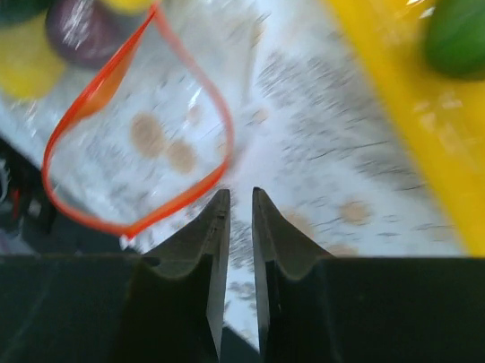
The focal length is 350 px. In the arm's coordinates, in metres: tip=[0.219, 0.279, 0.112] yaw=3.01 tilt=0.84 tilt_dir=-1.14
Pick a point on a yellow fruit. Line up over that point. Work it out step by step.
Yellow fruit: at (25, 67)
Going straight down, the gripper lands at: (317, 157)
Gap right in the image ≈ -0.246 m
Gap up in the image ≈ 0.060 m
Image right, in the arm's axes = (cos(yaw), sin(yaw)) = (cos(3.01), sin(3.01)) = (-0.991, 0.131)
Image up, in the arm's axes = (-sin(yaw), cos(yaw)) = (-0.131, -0.991)
Move = gap right × image right + gap up × image up = -0.246 × (-0.991, 0.131) + 0.060 × (-0.131, -0.991) = (0.236, -0.092) m
Target = tip + move = (0.219, 0.279) + (0.236, -0.092) = (0.455, 0.187) m
Distance to move = √(0.236² + (-0.092)²) = 0.253 m
Lined up before the move (within 0.02 m)? 0.253 ≥ 0.02, so no
